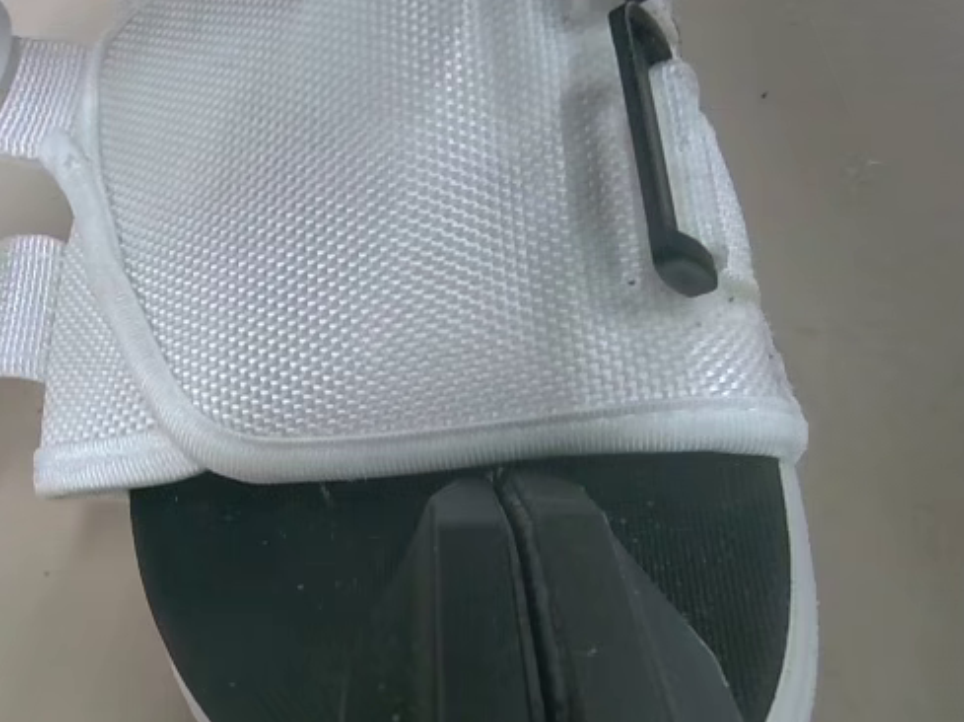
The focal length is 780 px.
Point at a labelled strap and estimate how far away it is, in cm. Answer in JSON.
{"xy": [42, 97], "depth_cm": 13.5}
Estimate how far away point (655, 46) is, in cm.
10.2
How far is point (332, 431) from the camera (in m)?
0.103
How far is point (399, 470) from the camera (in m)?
0.101
